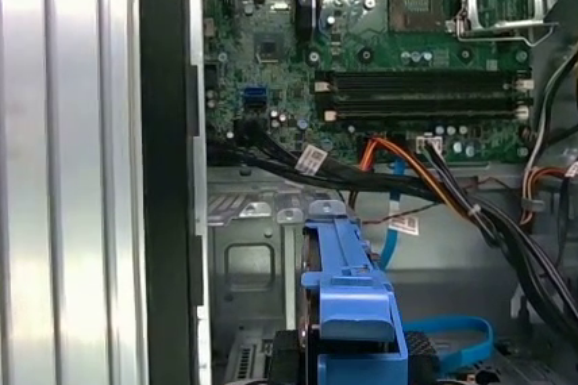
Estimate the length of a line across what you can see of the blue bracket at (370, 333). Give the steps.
Actual span ~ 2.0 cm
Edges: (320, 338), (401, 330)
Apparent span = sqrt((401 - 320)**2 + (338 - 330)**2) = 81 px
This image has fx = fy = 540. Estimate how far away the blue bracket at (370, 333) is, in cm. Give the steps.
Depth = focal length * actual span / apparent span = 540 * 2.0 / 81 = 13.3 cm
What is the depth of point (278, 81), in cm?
39.3
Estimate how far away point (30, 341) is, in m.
0.401
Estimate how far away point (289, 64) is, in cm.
39.4
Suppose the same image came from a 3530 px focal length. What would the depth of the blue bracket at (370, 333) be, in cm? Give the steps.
Depth = focal length * actual span / apparent span = 3530 * 2.0 / 81 = 87.2 cm
